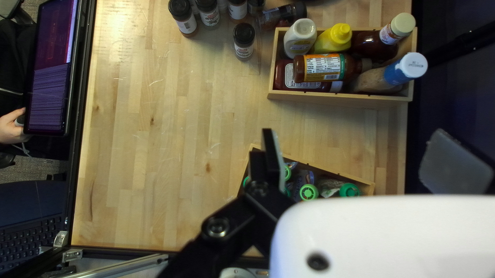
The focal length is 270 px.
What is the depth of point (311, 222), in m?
0.08
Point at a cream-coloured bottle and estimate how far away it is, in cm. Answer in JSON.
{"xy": [299, 38], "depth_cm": 50.5}
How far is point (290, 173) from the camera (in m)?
0.53
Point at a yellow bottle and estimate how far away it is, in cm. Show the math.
Pixel: (332, 42)
Endpoints: (316, 40), (351, 36)
Apparent size = √((351 - 316)² + (40 - 36)²) = 35 px
True size ≈ 6.7 cm
Depth = focal length × true size / apparent size = 270 × 6.7 / 35 = 51.7 cm
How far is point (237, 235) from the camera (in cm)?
10.6
